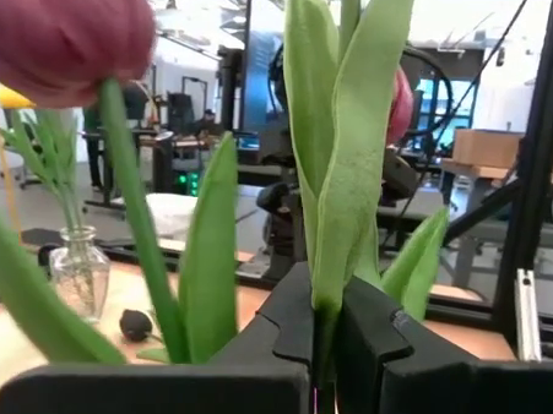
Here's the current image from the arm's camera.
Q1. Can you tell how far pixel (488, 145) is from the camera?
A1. Approximately 213.0 centimeters.

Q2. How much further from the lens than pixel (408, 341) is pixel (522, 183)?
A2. Approximately 51.7 centimeters.

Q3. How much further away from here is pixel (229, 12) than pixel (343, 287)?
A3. Approximately 533.0 centimeters.

